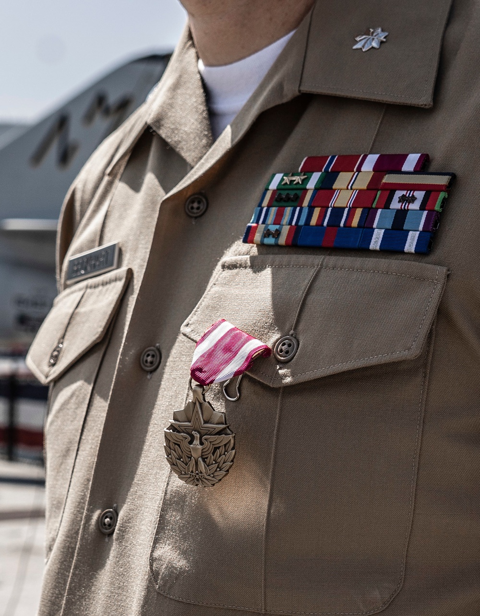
Q: Which object lies further away from the lens, the metal nameplate at (93, 262) or the medal pendant at (199, 443)?
A: The metal nameplate.
Q: Using depth, how far is the chest pocket at (71, 374) from the metal nameplate at (93, 262)?
A: Approx. 6.4 cm.
Q: i need the depth for the red and white striped ribbon at (224, 353)
A: Approx. 43.8 cm.
Q: The chest pocket at (71, 374) — depth?
A: Approx. 55.2 cm.
Q: Figure out whether the surface at (166, 337) or the surface at (479, 327) is nearer the camera.
A: The surface at (479, 327).
